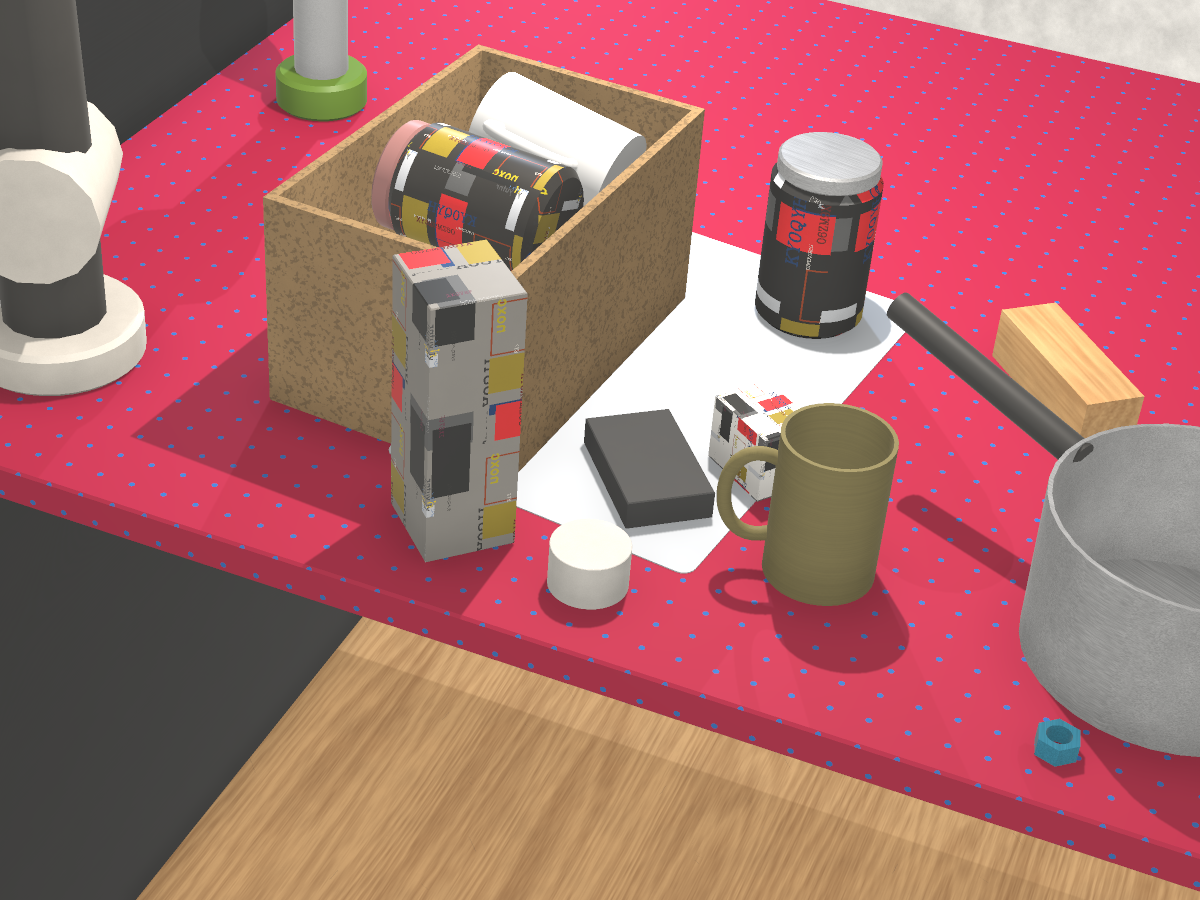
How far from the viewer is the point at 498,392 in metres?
1.33

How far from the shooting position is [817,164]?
5.182ft

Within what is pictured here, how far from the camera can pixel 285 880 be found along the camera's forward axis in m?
2.33

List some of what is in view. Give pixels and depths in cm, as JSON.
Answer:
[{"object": "mug", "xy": [821, 502], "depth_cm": 133.1}]

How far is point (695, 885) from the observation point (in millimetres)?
2368

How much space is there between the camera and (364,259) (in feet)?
4.65

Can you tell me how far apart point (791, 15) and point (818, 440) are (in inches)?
35.05

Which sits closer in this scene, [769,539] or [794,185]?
[769,539]

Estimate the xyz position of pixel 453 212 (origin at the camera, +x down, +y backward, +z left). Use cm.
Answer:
(-16.8, -145.9, 10.3)

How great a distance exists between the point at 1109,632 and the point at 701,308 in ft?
1.72

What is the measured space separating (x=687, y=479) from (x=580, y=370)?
0.14m

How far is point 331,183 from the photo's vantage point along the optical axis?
4.906 feet

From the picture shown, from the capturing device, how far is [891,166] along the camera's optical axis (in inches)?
74.72

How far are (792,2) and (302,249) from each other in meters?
0.92

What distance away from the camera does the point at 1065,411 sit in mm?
1551

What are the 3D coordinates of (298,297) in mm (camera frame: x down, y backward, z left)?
(-108, -1464, 213)

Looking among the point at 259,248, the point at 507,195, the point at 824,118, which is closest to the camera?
the point at 507,195

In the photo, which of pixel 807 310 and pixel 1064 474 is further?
pixel 807 310
